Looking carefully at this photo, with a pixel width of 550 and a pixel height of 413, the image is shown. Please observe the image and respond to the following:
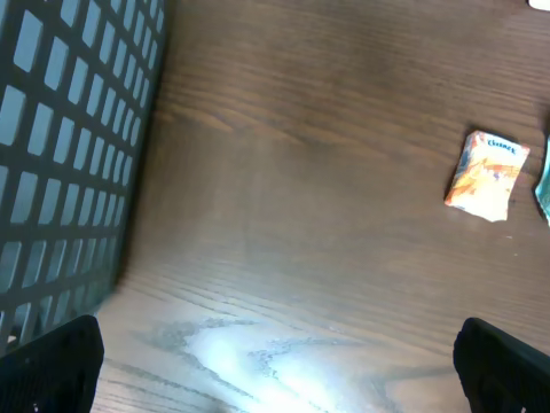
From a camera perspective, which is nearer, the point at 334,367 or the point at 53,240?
the point at 53,240

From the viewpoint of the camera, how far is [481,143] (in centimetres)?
34.2

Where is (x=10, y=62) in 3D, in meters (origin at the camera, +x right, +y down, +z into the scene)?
(-0.113, -0.061, 0.157)

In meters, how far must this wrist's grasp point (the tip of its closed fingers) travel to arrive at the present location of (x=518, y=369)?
0.054

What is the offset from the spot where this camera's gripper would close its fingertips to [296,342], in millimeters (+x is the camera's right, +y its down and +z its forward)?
(22, 99, 269)

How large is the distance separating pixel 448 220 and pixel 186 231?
0.262m

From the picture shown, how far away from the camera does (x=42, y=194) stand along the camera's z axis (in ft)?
0.665

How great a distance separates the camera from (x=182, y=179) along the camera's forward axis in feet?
1.249

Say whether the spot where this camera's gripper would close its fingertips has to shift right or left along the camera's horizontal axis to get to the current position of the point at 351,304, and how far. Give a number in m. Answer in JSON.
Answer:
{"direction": "right", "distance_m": 0.076}

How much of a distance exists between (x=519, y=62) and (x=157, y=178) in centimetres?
39.0

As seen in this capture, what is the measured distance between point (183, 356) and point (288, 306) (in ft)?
0.375

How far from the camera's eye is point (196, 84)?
38.8cm

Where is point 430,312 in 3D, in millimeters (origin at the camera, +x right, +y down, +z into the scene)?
(152, 104, 362)

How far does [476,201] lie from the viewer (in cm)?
33.9

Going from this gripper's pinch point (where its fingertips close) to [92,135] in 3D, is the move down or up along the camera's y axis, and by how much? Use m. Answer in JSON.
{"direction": "up", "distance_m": 0.082}

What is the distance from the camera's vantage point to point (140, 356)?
1.209ft

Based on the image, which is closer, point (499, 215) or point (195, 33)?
point (499, 215)

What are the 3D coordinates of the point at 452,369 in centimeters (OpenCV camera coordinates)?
(17.1, 15.8, 35.6)

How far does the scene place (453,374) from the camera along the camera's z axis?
35.6 cm

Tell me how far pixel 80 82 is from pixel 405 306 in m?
0.330

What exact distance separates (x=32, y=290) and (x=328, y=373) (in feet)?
0.878

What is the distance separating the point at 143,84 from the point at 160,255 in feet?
0.541

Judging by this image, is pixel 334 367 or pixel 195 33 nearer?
pixel 334 367

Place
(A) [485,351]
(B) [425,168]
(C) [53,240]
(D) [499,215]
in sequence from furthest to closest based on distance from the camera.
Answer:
(B) [425,168] > (D) [499,215] > (C) [53,240] > (A) [485,351]

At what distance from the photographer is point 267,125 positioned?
382 millimetres

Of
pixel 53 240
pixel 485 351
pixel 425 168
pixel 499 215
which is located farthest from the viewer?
pixel 425 168

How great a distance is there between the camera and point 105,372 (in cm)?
36.8
